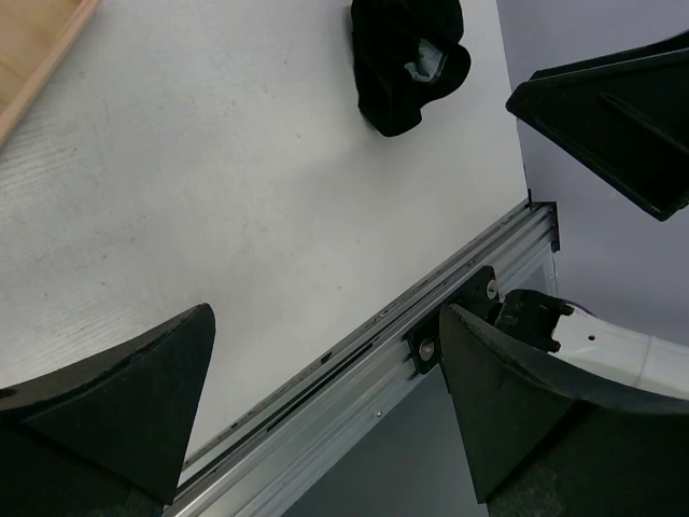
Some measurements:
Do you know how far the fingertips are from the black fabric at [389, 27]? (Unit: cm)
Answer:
approx. 39.9 cm
